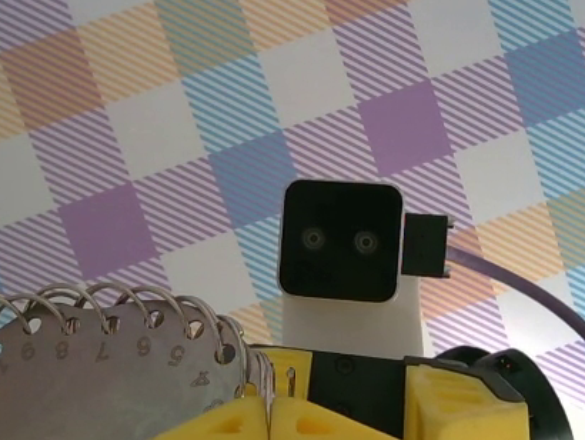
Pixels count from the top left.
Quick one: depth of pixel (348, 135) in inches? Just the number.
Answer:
25
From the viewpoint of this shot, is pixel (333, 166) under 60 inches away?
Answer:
Yes
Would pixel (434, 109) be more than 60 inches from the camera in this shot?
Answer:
No
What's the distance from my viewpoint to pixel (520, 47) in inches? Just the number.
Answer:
25
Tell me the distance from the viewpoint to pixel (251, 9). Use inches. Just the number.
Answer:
24
